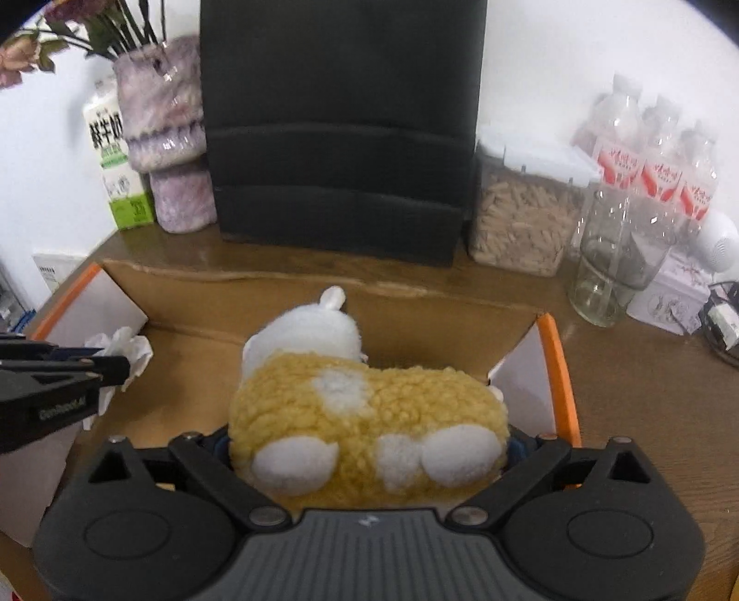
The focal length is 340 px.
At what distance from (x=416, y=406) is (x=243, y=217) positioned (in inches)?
12.28

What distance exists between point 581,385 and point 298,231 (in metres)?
0.294

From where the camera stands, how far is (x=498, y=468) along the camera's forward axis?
0.303ft

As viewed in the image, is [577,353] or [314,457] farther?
[577,353]

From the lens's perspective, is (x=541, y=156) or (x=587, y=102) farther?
(x=587, y=102)

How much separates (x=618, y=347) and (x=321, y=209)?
30.6 centimetres

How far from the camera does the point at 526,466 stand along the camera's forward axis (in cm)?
7.3

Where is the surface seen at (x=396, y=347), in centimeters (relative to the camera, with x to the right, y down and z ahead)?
(1.6, 0.9, 21.5)

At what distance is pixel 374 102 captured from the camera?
0.748ft

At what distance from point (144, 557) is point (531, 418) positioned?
0.564 ft

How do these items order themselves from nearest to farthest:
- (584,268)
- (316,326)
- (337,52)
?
(316,326), (337,52), (584,268)

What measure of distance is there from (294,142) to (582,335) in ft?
1.013

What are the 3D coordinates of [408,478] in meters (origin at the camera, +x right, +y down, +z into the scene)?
(0.010, 0.039, 0.088)

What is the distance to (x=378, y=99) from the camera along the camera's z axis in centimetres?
22.6

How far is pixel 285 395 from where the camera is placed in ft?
0.307

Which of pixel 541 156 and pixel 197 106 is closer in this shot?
pixel 541 156

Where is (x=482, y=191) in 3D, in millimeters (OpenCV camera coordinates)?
(97, -124, 270)

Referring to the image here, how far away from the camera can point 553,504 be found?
0.179 ft

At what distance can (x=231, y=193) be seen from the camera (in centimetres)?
31.4

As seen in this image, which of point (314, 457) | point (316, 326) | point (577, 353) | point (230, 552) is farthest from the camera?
point (577, 353)

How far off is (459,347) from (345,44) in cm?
24.5

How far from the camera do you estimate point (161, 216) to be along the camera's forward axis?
35.8 cm

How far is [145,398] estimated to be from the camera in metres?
0.213
